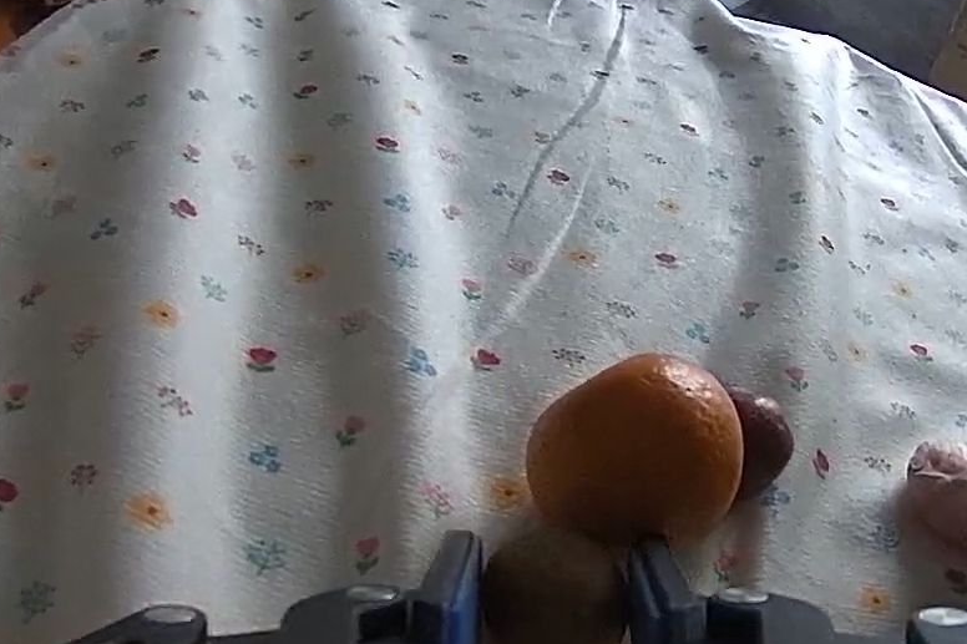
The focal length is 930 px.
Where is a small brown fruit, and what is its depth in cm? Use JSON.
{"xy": [766, 434], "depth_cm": 19.9}
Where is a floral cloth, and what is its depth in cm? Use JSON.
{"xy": [219, 298], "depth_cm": 20.7}
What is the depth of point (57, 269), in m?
0.198
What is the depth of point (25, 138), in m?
0.229
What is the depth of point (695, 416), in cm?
16.9
